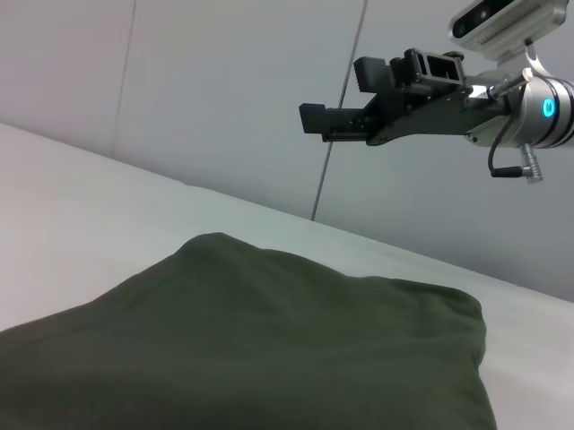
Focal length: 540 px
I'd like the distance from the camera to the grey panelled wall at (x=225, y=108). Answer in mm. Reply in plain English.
The distance between the lens and the grey panelled wall at (x=225, y=108) is 897 mm.
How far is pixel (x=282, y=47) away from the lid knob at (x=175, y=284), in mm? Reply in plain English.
I can't find the lid knob in this picture.
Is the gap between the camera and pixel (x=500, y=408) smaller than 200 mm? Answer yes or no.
No.
